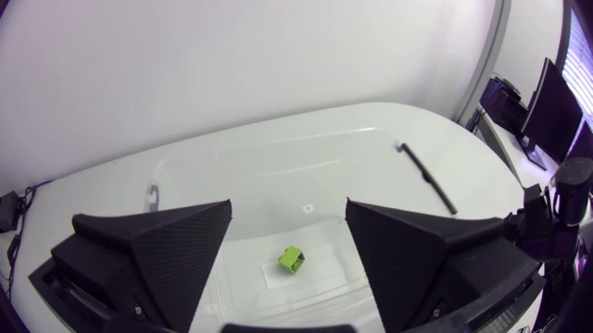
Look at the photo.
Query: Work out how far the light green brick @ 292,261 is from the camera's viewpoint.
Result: 26.1 centimeters
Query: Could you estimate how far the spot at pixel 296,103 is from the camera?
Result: 55.9 centimeters
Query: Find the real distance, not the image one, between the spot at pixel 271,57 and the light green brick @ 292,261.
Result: 40.3 centimeters
